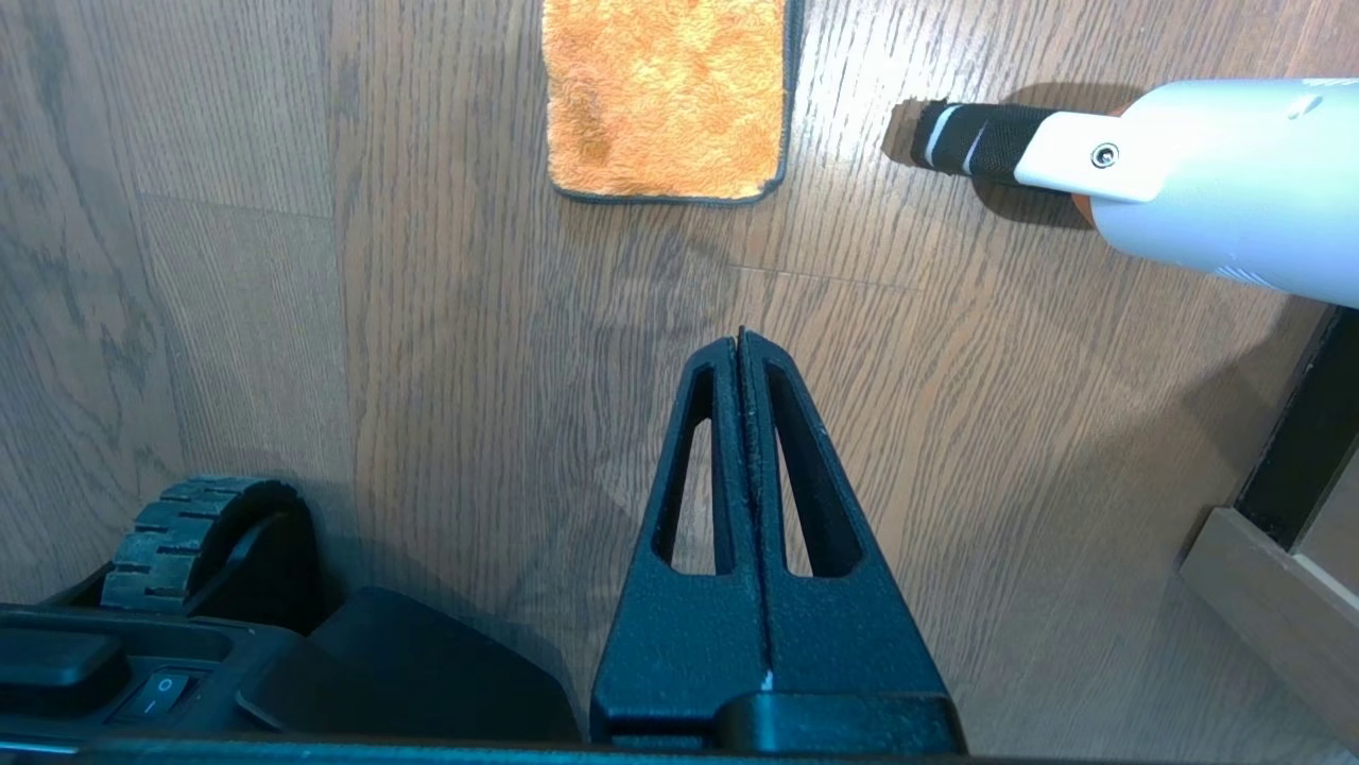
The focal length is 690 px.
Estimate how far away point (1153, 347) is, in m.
0.441
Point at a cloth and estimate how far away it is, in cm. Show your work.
Location: (666, 95)
Endpoints: (548, 102), (792, 102)
Apparent span = 792 − 548 = 244 px
Real span ≈ 14.1 cm
Depth = focal length × real span / apparent span = 690 × 14.1 / 244 = 39.9 cm
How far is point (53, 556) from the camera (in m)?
0.548
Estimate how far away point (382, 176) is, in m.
0.422
